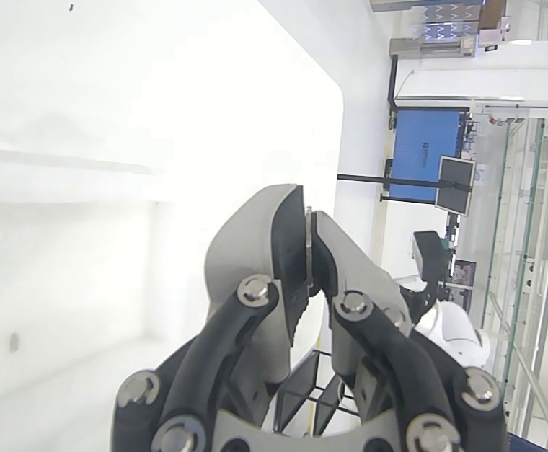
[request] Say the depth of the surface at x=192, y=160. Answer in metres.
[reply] 0.356 metres.
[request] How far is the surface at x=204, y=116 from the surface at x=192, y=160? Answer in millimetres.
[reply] 49 millimetres.
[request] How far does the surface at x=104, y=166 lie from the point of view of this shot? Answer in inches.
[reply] 10.5 inches.
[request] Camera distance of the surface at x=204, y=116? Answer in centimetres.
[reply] 36.2 centimetres.
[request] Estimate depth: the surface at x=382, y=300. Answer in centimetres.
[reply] 9.5 centimetres.
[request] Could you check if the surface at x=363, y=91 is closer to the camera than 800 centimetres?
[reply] Yes.
